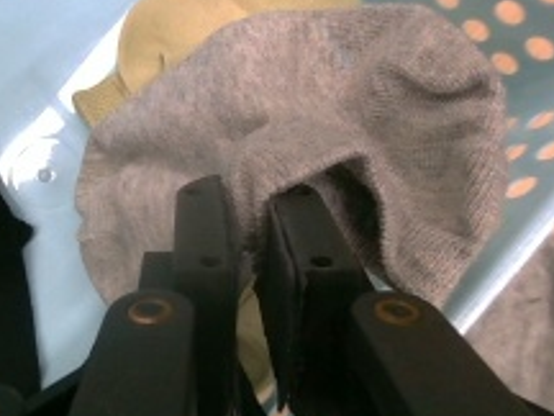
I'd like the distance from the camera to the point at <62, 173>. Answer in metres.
0.187 m

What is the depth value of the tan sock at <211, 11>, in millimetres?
201 mm

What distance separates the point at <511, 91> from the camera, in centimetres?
20.4 cm

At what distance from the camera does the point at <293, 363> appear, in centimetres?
8.3 cm

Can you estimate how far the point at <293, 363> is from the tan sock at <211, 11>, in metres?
0.153 m

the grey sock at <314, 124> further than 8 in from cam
No

